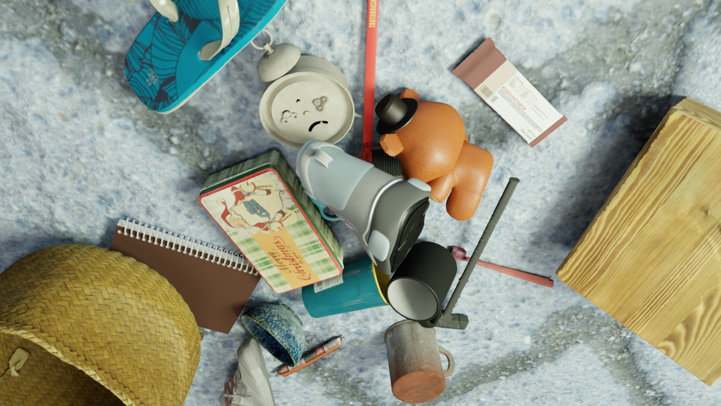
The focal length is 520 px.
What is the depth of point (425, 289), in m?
0.702
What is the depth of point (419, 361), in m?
0.811
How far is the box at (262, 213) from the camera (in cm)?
69.5
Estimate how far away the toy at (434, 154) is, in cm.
60.9
